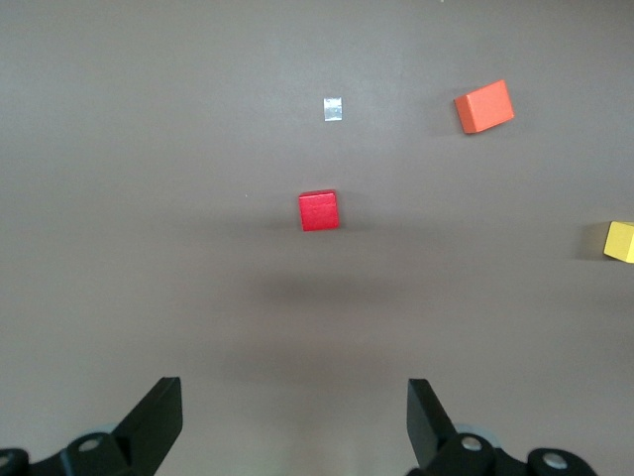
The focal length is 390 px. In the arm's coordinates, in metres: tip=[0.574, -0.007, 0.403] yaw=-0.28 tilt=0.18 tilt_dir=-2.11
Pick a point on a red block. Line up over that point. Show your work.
Red block: at (318, 205)
Spot straight below the gripper: (324, 218)
Gap right in the picture ≈ -0.008 m
Gap up in the picture ≈ 0.017 m
Picture right, in the arm's axes = (cos(yaw), sin(yaw)) = (cos(-0.28), sin(-0.28)) = (0.961, -0.276)
Picture up, in the arm's axes = (-sin(yaw), cos(yaw)) = (0.276, 0.961)
Move = gap right × picture right + gap up × picture up = -0.008 × (0.961, -0.276) + 0.017 × (0.276, 0.961) = (-0.003, 0.019) m
New position = tip + move = (0.574, -0.007) + (-0.003, 0.019) = (0.571, 0.012) m
Distance to move = √((-0.003)² + 0.019²) = 0.019 m
Lined up to begin with (within 0.02 m)? 0.019 < 0.02, so yes
